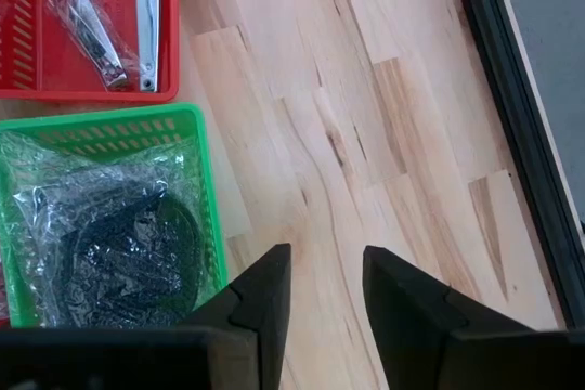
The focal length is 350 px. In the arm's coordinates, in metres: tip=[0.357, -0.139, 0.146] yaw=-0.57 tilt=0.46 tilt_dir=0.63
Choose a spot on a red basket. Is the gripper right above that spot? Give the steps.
Red basket: pixel (20, 60)
Spot straight below the gripper: (271, 234)
Gap right in the picture ≈ -0.164 m
Gap up in the picture ≈ 0.112 m
Picture right, in the arm's axes = (cos(yaw), sin(yaw)) = (cos(-0.57), sin(-0.57)) = (0.842, -0.540)
Picture up, in the arm's axes = (-sin(yaw), cos(yaw)) = (0.540, 0.842)
Move = gap right · picture right + gap up · picture up = -0.164 · (0.842, -0.540) + 0.112 · (0.540, 0.842) = (-0.078, 0.183) m
Target = tip + move = (0.357, -0.139) + (-0.078, 0.183) = (0.279, 0.044) m
Distance to move = √((-0.078)² + 0.183²) = 0.199 m
Lined up (within 0.02 m)? 0.199 ≥ 0.02, so no
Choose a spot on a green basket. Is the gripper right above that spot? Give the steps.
Green basket: pixel (102, 135)
Spot straight below the gripper: (271, 234)
Gap right in the picture ≈ -0.104 m
Gap up in the picture ≈ 0.059 m
Picture right, in the arm's axes = (cos(yaw), sin(yaw)) = (cos(-0.57), sin(-0.57)) = (0.842, -0.540)
Picture up, in the arm's axes = (-sin(yaw), cos(yaw)) = (0.540, 0.842)
Move = gap right · picture right + gap up · picture up = -0.104 · (0.842, -0.540) + 0.059 · (0.540, 0.842) = (-0.056, 0.106) m
Target = tip + move = (0.357, -0.139) + (-0.056, 0.106) = (0.301, -0.033) m
Distance to move = √((-0.056)² + 0.106²) = 0.120 m
Lined up (within 0.02 m)? 0.120 ≥ 0.02, so no
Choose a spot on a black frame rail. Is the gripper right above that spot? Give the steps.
Black frame rail: pixel (561, 255)
Spot straight below the gripper: (271, 234)
Gap right in the picture ≈ 0.242 m
Gap up in the picture ≈ -0.020 m
Picture right, in the arm's axes = (cos(yaw), sin(yaw)) = (cos(-0.57), sin(-0.57)) = (0.842, -0.540)
Picture up, in the arm's axes = (-sin(yaw), cos(yaw)) = (0.540, 0.842)
Move = gap right · picture right + gap up · picture up = 0.242 · (0.842, -0.540) + (-0.020) · (0.540, 0.842) = (0.193, -0.148) m
Target = tip + move = (0.357, -0.139) + (0.193, -0.148) = (0.550, -0.287) m
Distance to move = √(0.193² + (-0.148)²) = 0.243 m
Lined up (within 0.02 m)? 0.243 ≥ 0.02, so no
